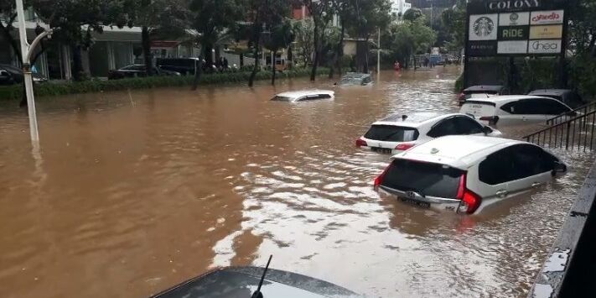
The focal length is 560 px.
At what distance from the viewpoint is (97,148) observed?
15297 millimetres

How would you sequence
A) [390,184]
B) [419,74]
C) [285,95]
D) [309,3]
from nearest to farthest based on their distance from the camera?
[390,184] → [285,95] → [309,3] → [419,74]

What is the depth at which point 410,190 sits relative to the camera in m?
8.67

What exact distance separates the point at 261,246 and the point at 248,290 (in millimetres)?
4557

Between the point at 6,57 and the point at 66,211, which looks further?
the point at 6,57

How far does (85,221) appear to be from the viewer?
8.98m

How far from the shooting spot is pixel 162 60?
46.1 m

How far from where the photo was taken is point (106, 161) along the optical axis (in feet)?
44.1

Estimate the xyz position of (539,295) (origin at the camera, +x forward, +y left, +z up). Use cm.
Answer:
(505, -217, -131)

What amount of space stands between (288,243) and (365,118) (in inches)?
575

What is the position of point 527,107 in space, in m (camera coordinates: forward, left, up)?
(18.20, -7.45, 1.33)

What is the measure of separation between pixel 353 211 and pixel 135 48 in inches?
1820

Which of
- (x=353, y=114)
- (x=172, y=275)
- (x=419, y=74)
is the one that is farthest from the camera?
(x=419, y=74)

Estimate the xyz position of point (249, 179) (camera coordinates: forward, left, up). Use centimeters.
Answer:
(1170, 101, -63)

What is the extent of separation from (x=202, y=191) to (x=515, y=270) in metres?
5.98

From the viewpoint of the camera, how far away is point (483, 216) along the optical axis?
8.46m

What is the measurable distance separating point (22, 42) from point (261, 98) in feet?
52.6

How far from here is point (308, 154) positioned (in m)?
14.5

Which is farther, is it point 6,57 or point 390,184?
point 6,57

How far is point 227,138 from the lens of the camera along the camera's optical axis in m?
17.0

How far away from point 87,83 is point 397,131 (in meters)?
26.1

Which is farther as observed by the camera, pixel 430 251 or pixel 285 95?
pixel 285 95

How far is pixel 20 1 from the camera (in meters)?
15.7
